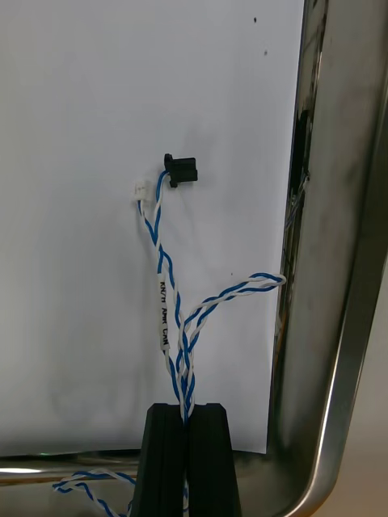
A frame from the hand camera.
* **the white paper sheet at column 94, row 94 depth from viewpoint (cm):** 10.7
